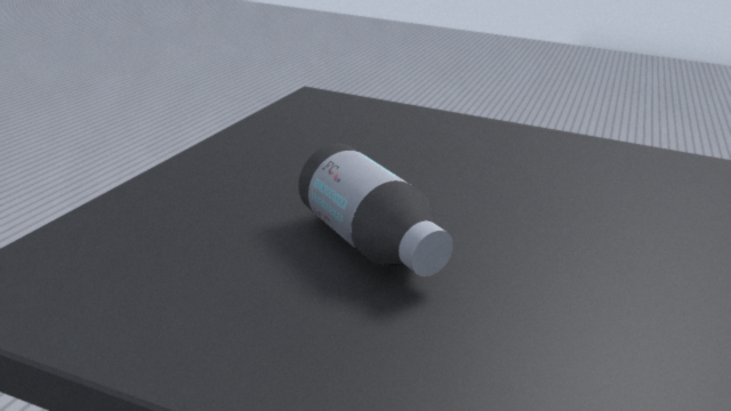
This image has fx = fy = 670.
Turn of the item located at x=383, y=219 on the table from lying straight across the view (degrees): 58
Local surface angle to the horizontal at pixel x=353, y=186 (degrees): 40
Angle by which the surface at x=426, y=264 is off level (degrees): 90
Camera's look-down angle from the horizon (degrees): 26
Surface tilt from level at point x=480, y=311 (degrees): 0
